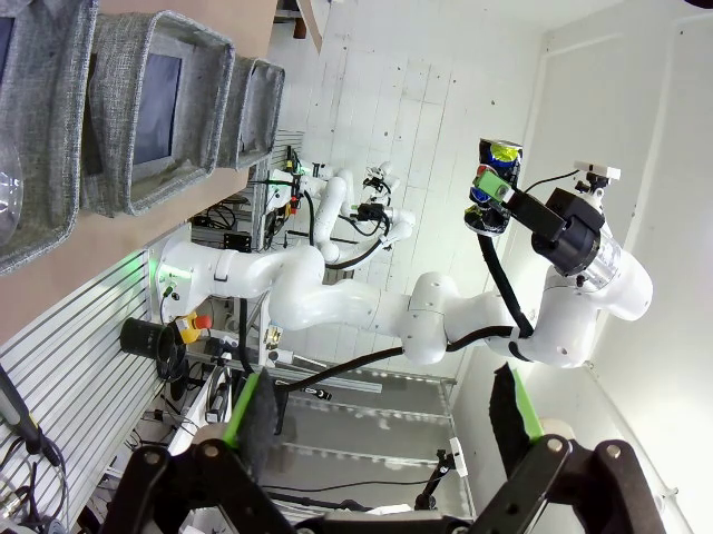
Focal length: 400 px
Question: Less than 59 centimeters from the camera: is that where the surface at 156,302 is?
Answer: No

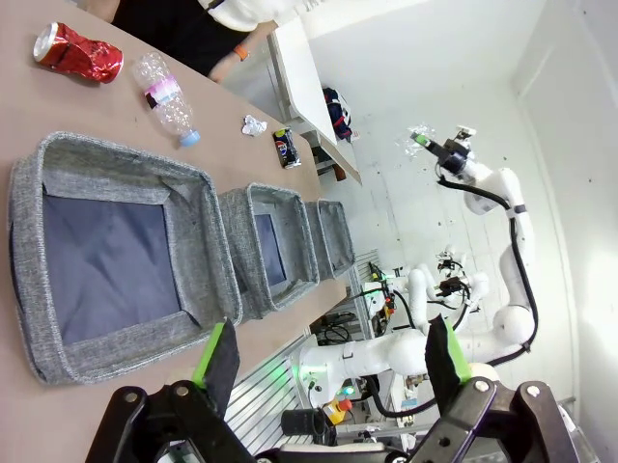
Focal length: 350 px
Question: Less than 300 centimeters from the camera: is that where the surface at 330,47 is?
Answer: Yes

